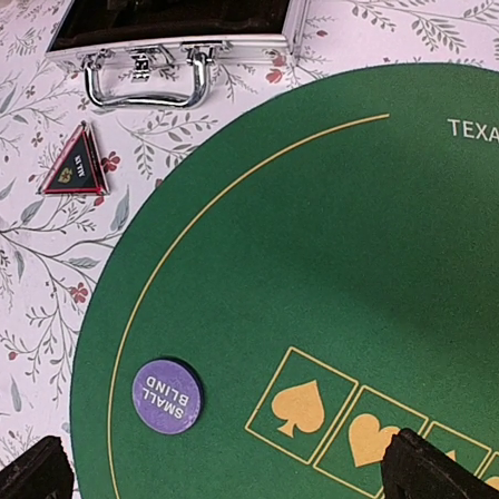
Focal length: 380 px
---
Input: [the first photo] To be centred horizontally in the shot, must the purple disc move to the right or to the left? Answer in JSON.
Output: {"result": "right"}
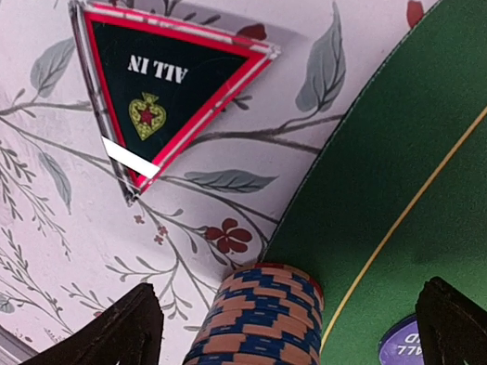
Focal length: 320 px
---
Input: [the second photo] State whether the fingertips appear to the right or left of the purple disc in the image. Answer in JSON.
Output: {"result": "left"}
